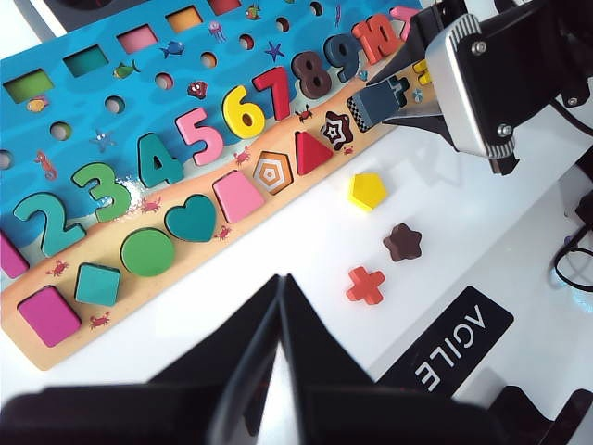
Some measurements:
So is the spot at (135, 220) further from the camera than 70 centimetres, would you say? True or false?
false
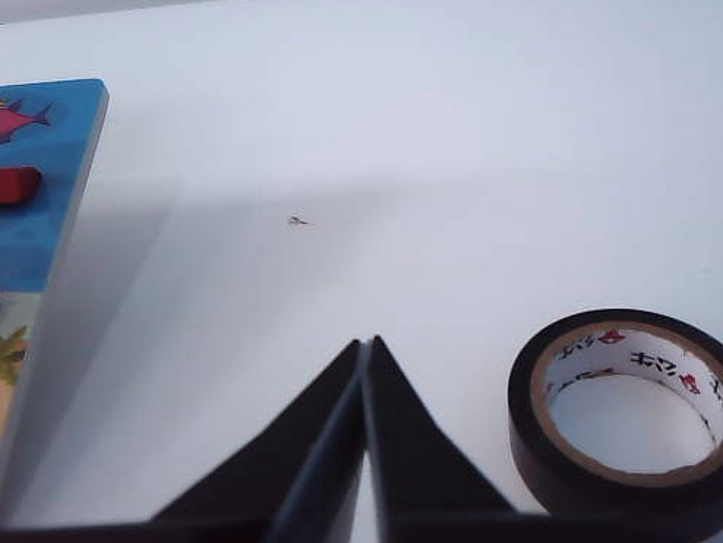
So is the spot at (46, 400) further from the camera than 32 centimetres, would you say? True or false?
false
